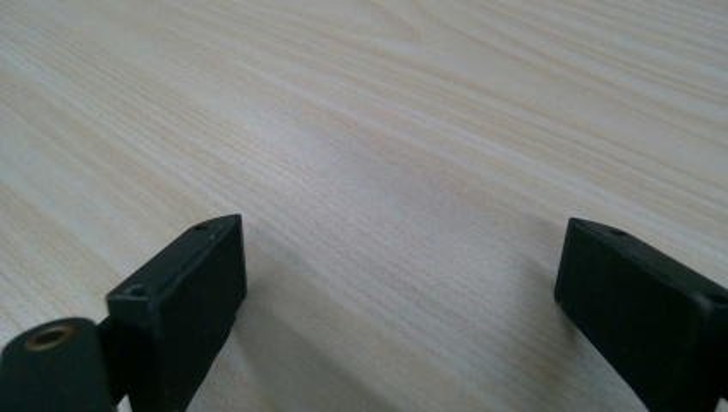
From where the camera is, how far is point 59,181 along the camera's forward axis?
0.12 meters

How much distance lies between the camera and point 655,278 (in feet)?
0.20

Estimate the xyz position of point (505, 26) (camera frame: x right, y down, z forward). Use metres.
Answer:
(0.059, -0.075, 0.155)

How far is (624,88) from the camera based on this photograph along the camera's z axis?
138mm

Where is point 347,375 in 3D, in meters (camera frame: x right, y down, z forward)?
(-0.004, 0.042, 0.092)

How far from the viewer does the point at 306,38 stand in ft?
0.50

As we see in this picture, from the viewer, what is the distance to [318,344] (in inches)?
3.79

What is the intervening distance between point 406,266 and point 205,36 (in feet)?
0.41

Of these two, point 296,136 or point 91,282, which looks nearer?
point 91,282

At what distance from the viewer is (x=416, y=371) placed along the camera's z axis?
3.64 inches

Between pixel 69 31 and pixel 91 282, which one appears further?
pixel 69 31

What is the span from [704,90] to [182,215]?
188 millimetres

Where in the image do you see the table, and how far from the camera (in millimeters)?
[387, 129], 129 millimeters

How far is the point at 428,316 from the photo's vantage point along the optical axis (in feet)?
0.33

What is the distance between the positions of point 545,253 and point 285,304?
7.5 cm

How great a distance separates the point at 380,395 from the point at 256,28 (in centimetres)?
14.4

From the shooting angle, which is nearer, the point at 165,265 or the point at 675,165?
the point at 165,265

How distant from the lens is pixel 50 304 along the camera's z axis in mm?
100
